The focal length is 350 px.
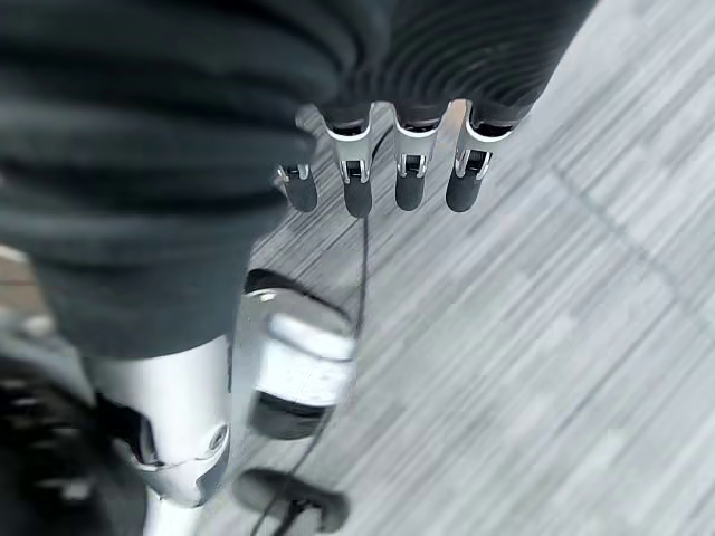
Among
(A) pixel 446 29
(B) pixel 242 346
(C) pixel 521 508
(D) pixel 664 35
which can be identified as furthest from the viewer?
(D) pixel 664 35

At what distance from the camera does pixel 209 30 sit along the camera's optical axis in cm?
4.2

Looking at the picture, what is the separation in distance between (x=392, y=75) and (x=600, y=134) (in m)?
0.747

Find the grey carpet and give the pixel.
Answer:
(580,336)

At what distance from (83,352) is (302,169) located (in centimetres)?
10.0

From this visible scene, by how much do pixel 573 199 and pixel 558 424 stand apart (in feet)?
1.267

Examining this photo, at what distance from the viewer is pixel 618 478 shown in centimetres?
57.6

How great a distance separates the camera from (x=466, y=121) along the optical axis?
12.8 centimetres

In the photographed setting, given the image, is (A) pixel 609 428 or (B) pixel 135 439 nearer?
(B) pixel 135 439

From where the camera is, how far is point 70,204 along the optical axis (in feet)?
0.148

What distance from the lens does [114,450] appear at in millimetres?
81

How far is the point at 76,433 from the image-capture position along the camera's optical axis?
79 millimetres

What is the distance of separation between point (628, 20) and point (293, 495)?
3.475 feet

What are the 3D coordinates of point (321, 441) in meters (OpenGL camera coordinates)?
(-0.035, -0.261, -0.579)

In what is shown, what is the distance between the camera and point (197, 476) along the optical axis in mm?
91

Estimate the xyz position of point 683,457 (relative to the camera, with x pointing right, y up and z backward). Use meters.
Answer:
(0.572, -0.291, -0.576)

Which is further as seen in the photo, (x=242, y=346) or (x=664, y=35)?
(x=664, y=35)

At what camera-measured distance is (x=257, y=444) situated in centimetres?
57.9
